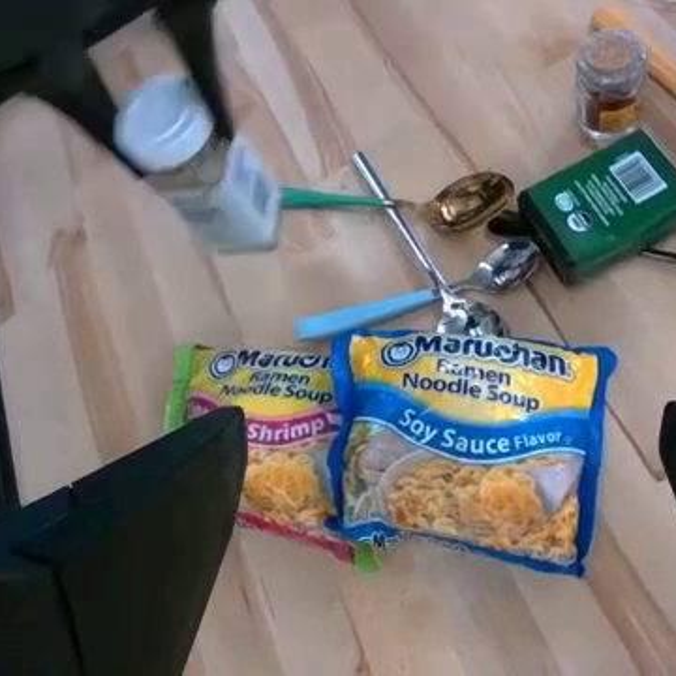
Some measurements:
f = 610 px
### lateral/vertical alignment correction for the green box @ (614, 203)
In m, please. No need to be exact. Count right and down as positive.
0.10, 0.00

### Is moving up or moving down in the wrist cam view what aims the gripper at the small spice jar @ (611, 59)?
up

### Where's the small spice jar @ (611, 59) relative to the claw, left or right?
right

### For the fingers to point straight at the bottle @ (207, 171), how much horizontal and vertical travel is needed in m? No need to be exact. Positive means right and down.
-0.11, -0.02

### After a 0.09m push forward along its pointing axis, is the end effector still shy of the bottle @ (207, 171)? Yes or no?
yes

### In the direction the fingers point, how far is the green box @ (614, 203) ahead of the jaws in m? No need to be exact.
0.24

